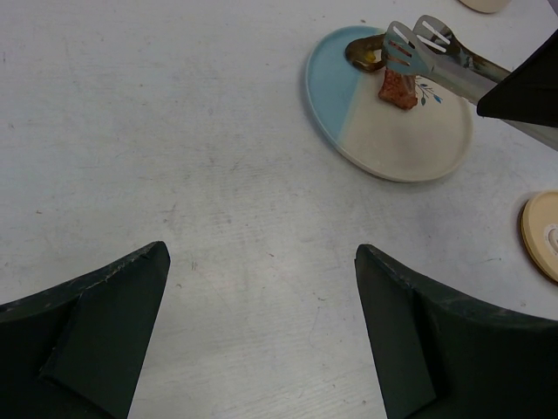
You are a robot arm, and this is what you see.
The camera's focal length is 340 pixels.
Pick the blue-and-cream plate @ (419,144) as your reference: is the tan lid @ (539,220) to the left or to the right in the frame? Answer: right
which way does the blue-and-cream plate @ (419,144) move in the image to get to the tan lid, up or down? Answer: down
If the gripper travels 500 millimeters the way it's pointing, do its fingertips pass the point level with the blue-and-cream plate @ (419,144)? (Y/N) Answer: Y
